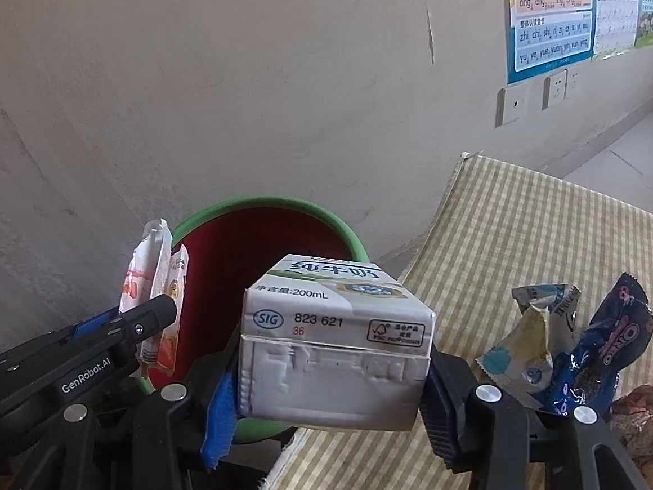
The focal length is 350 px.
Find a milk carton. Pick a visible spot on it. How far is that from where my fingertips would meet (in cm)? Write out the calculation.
Where the fingertips would meet: at (331, 337), depth ≈ 12.9 cm
Milk carton: at (334, 341), depth ≈ 8.6 cm
Ahead = object depth - fingertip depth = 8.6 - 12.9 = -4.3 cm
Right of the fingertips ≈ 0.0 cm
Down from the fingertips ≈ -1.1 cm
Total distance = sqrt(ahead^2 + right^2 + down^2) = sqrt((-4.3)^2 + 0.0^2 + (-1.1)^2) = 4.4 cm
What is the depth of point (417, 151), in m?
0.600
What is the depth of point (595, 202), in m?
0.288
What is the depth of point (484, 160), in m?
0.365
